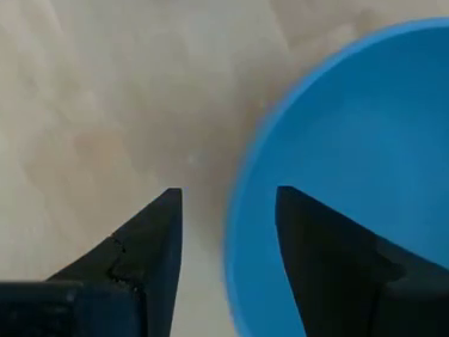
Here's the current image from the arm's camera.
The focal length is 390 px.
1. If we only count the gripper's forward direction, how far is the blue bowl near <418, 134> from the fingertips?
~7.8 cm
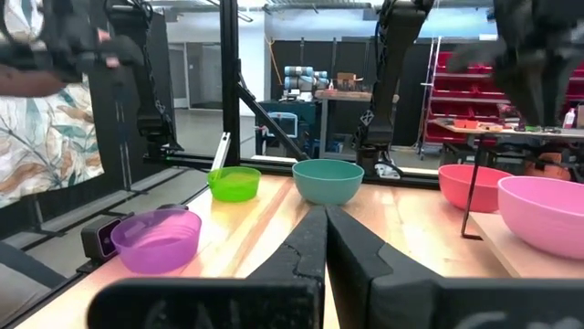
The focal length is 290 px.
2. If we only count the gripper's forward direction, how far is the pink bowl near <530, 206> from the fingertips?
~21.2 cm
